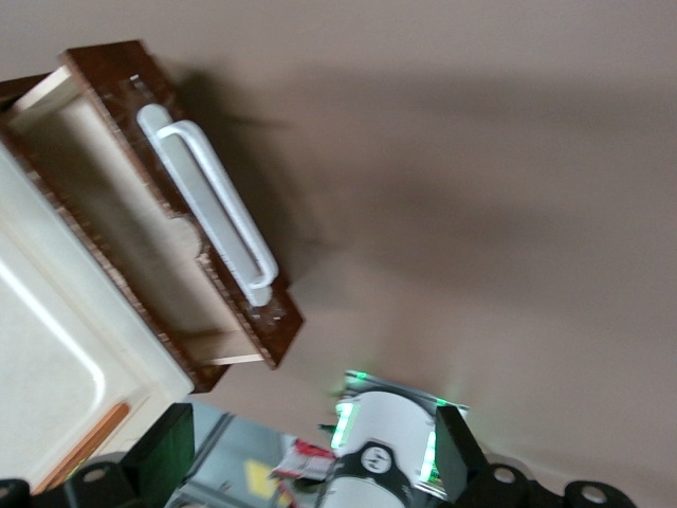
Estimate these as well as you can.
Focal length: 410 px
Input: If this photo were printed on thin paper and viewed from the front, which side would the long white bar handle be on, left or right?
Output: left
Input: If the camera pans steadily, which direction, right or left, makes the drawer at [207, 309] drop out of view soonest?
Output: right
